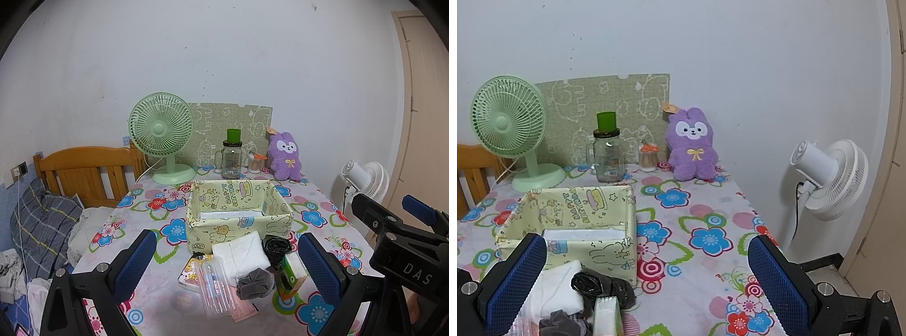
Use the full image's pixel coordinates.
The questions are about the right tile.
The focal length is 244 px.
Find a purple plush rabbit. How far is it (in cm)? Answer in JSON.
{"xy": [692, 146], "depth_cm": 64.6}
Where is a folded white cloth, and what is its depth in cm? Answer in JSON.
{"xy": [556, 285], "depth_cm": 26.1}
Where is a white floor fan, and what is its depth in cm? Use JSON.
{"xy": [830, 177], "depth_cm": 61.0}
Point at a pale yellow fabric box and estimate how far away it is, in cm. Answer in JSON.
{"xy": [578, 212], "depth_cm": 43.1}
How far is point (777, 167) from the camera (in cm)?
81.3
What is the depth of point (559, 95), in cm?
70.6
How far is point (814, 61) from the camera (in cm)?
66.4
